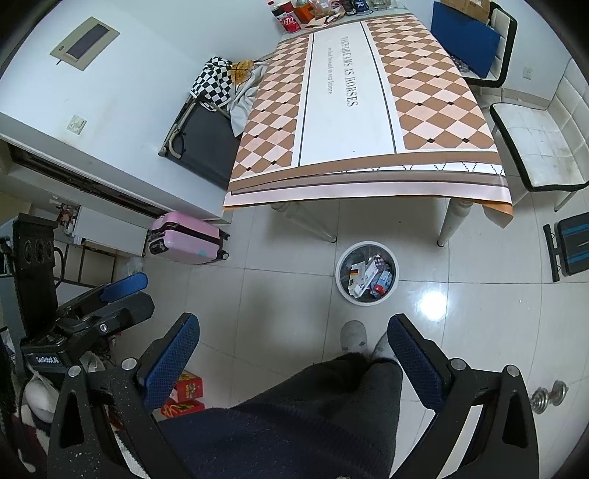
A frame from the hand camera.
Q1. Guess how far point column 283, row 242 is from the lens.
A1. 1.358m.

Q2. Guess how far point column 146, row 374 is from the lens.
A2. 0.062m.

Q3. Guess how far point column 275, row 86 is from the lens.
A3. 0.666m.

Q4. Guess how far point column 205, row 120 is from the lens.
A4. 1.121m.

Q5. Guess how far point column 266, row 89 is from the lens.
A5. 0.684m.

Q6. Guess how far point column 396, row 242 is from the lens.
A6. 1.046m.

